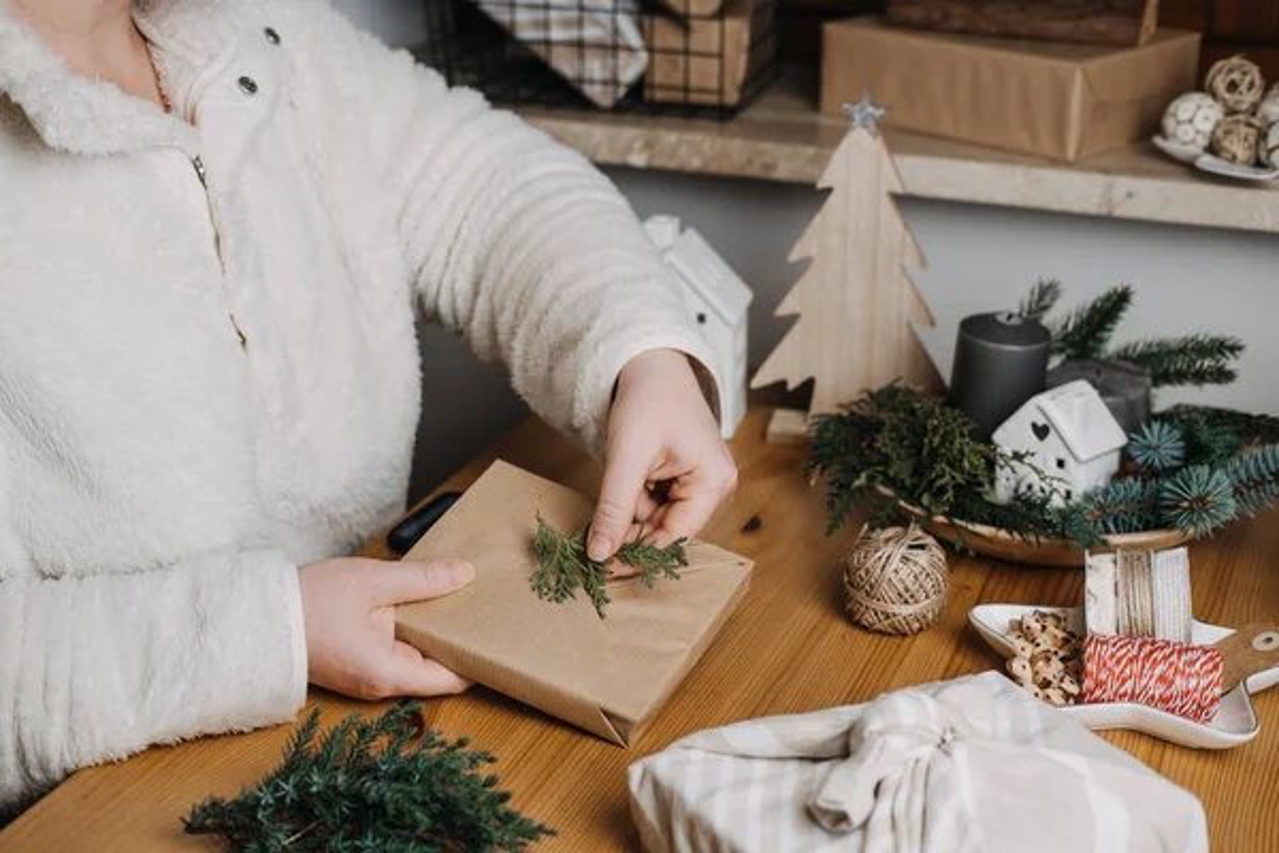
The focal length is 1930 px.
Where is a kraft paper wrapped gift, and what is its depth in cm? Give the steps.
Location: (1009, 86)
Edges: (821, 73), (1188, 90)
Apparent span = √((1188 - 821)² + (90 - 73)²) = 367 px
True span ≈ 33.4 cm
Depth = focal length × true span / apparent span = 1930 × 33.4 / 367 = 175.6 cm
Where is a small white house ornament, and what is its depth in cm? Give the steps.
Location: (710, 308)
Edges: (672, 216), (745, 414)
Apparent span = √((745 - 672)² + (414 - 216)²) = 211 px
True span ≈ 18.3 cm
Depth = focal length × true span / apparent span = 1930 × 18.3 / 211 = 167.4 cm
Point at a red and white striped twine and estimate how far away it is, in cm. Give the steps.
Location: (1154, 674)
Edges: (1083, 662), (1220, 687)
Apparent span = √((1220 - 1083)² + (687 - 662)²) = 139 px
True span ≈ 9.1 cm
Depth = focal length × true span / apparent span = 1930 × 9.1 / 139 = 126.4 cm
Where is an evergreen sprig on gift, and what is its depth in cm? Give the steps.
Location: (593, 574)
Edges: (533, 572), (687, 561)
Apparent span = √((687 - 533)² + (572 - 561)²) = 154 px
True span ≈ 10.5 cm
Depth = focal length × true span / apparent span = 1930 × 10.5 / 154 = 131.6 cm
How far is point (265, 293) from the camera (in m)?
1.473
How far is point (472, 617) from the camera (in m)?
1.295
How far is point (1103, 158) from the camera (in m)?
1.749
